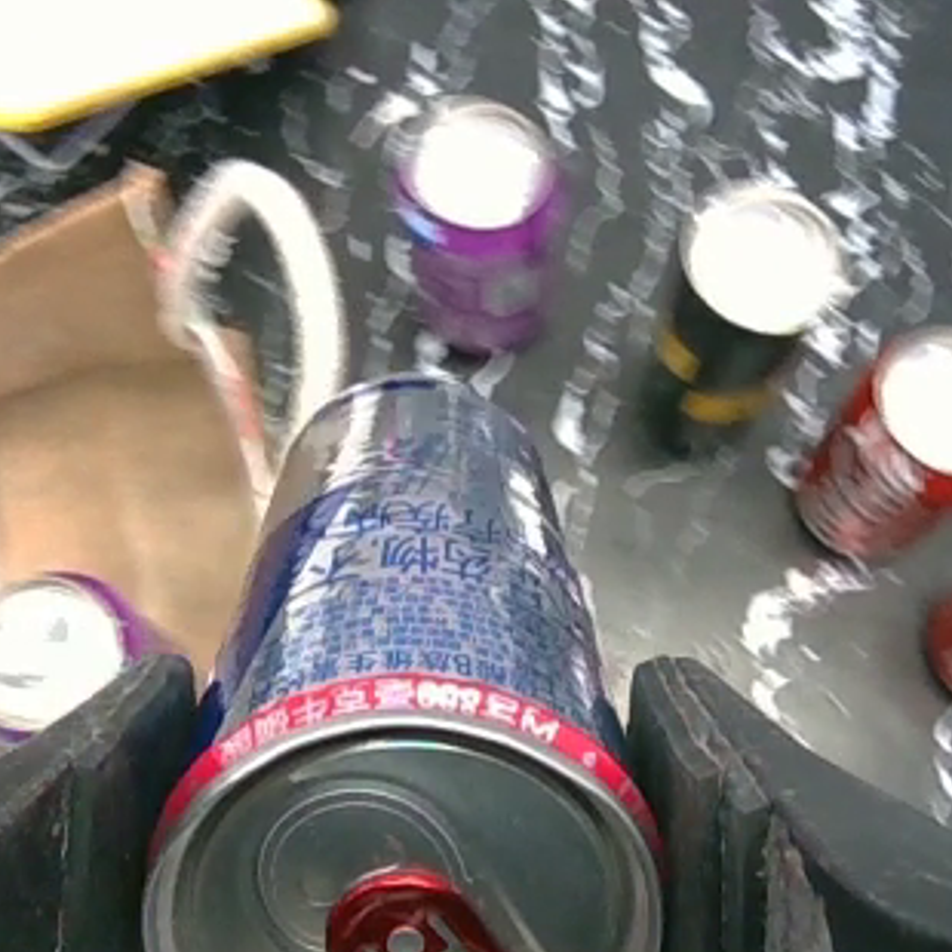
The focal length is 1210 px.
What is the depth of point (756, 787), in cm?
9.9
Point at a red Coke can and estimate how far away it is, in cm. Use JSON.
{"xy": [932, 425], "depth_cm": 43.2}
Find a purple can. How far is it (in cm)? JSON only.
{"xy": [480, 185], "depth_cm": 45.5}
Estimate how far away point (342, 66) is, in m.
0.597
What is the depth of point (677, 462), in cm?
54.8
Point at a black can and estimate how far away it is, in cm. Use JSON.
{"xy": [763, 271], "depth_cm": 41.2}
